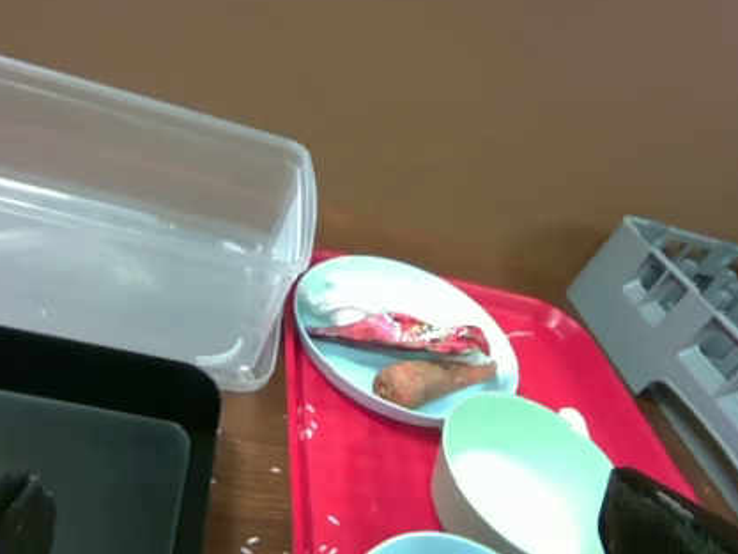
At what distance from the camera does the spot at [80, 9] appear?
49.1 centimetres
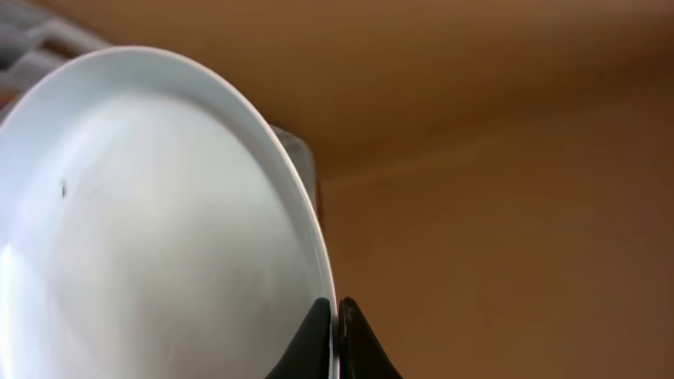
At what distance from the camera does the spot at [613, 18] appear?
33.2 centimetres
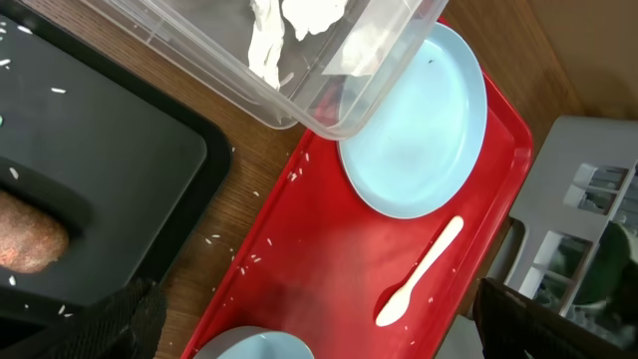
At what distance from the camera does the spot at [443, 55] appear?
31.7 centimetres
